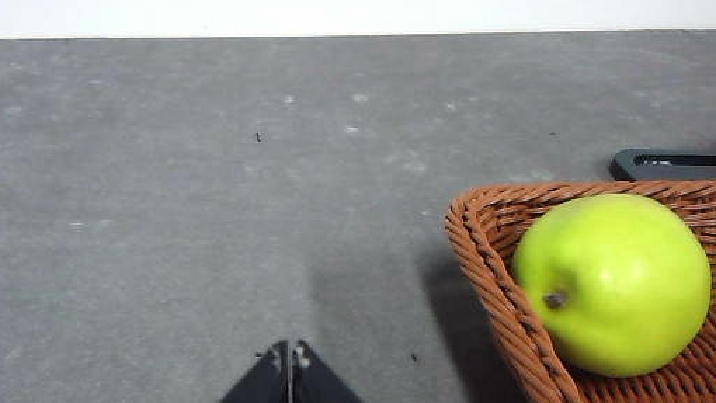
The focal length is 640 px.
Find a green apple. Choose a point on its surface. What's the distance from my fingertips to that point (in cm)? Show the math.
Where the fingertips would meet: pixel (289, 362), depth ≈ 13.3 cm
Green apple: pixel (611, 271), depth ≈ 23.2 cm
Ahead = object depth - fingertip depth = 23.2 - 13.3 = 9.9 cm
Right of the fingertips ≈ 11.6 cm
Down from the fingertips ≈ -1.3 cm
Distance = √(ahead² + right² + down²) = √(9.9² + 11.6² + (-1.3)²) = 15.3 cm
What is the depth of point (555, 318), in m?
0.24
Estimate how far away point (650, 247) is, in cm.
23.5
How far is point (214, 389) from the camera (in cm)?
28.1
